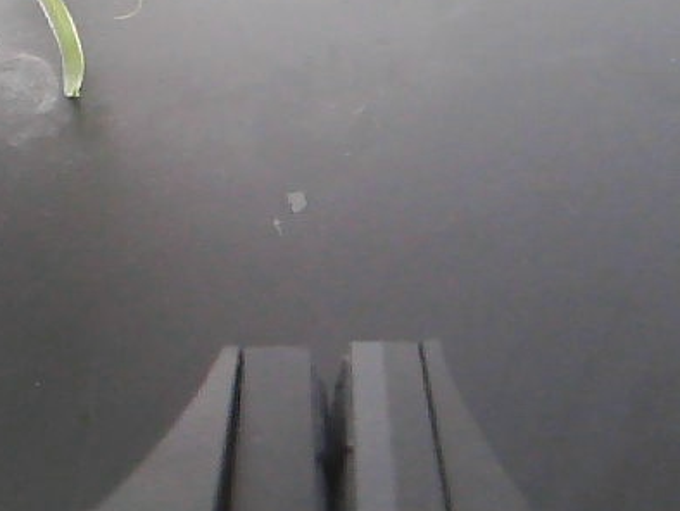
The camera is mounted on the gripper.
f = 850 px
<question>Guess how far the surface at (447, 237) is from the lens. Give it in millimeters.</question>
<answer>340 mm</answer>
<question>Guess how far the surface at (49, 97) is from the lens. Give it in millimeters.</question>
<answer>473 mm</answer>
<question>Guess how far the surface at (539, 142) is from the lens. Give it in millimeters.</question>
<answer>380 mm</answer>
